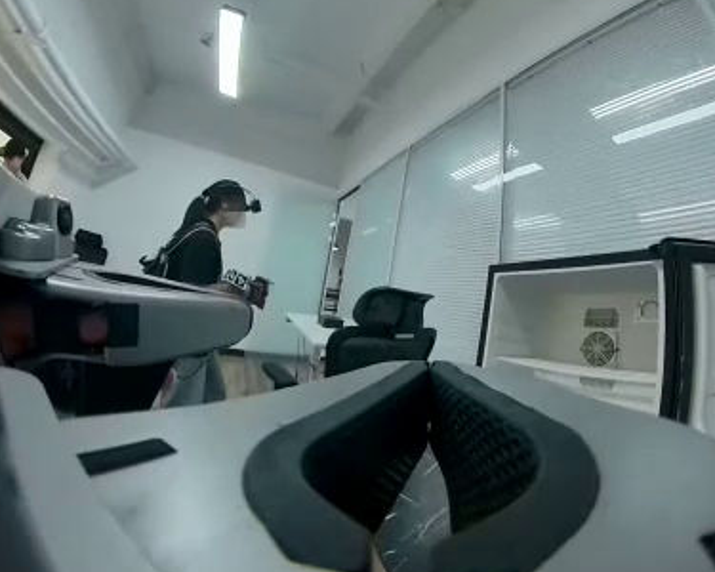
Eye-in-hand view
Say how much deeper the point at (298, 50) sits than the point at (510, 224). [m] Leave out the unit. 1.30
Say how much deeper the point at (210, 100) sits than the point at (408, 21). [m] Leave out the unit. 1.64
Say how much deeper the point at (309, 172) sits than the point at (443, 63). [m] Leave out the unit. 2.08
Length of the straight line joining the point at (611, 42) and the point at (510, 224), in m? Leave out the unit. 0.96
